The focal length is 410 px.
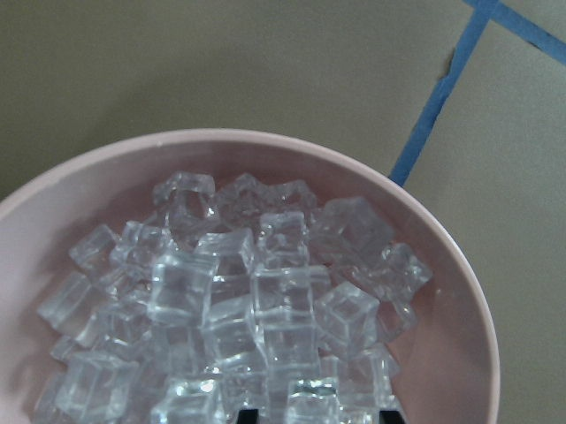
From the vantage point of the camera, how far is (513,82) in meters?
0.23

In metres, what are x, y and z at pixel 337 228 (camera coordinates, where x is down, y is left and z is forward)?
(0.007, -0.021, 0.164)

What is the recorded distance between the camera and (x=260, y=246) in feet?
0.56

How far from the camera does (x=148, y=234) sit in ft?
0.54

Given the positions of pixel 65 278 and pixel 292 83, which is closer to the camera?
pixel 65 278

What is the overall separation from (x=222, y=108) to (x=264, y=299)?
10.4cm

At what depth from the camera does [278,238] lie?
0.546 ft

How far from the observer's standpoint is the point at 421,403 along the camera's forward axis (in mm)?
186

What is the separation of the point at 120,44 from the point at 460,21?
0.18m

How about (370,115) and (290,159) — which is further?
(370,115)

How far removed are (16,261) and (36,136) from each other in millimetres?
86

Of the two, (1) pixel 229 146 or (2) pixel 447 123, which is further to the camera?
(2) pixel 447 123

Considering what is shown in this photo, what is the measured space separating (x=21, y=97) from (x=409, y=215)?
19.3 centimetres

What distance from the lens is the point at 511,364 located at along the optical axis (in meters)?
0.27

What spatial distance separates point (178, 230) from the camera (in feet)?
0.57

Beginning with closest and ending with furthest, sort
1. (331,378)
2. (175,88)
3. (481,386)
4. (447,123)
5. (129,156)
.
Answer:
(129,156)
(481,386)
(331,378)
(175,88)
(447,123)

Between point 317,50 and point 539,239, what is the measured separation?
0.582ft

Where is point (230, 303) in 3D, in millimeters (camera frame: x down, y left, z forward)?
(39, 23, 172)

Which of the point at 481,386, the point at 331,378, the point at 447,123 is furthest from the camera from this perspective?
the point at 447,123

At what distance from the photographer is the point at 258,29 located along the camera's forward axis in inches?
8.29

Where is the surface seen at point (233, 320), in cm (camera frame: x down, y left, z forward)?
(4.6, 2.1, 16.9)

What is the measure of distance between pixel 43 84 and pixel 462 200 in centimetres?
23.5

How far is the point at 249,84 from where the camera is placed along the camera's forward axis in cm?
21.5
